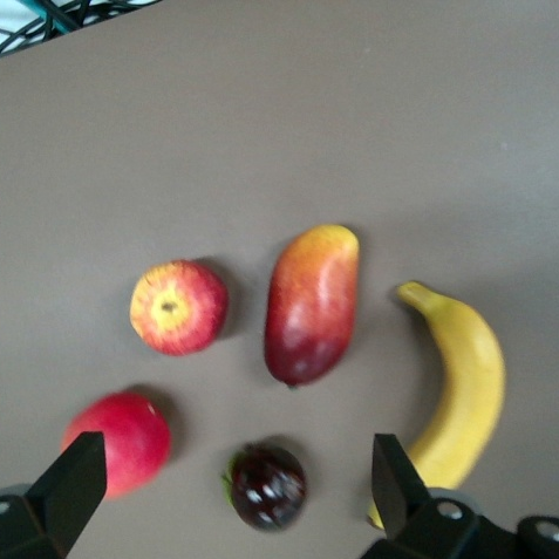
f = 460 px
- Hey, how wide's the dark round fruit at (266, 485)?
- about 5.9 cm
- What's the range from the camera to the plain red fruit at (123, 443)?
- about 32.7 cm
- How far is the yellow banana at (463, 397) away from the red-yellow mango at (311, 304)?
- about 13.2 cm
